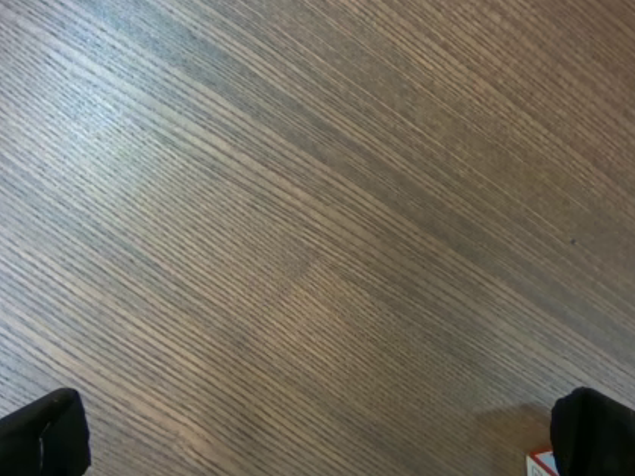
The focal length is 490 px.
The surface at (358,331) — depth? 209 millimetres
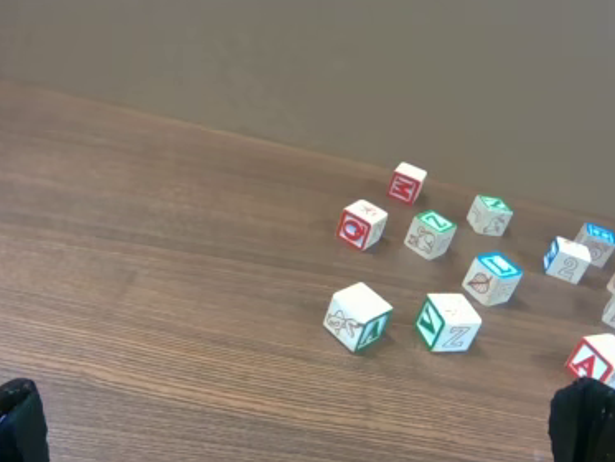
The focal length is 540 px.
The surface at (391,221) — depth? 519 millimetres
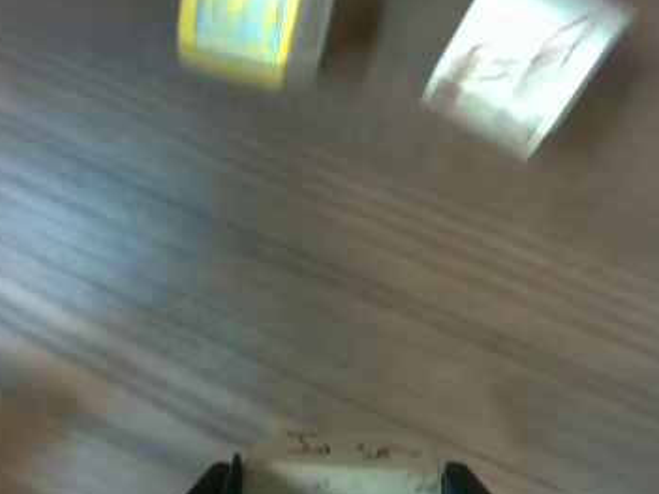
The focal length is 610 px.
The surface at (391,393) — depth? 208 millimetres
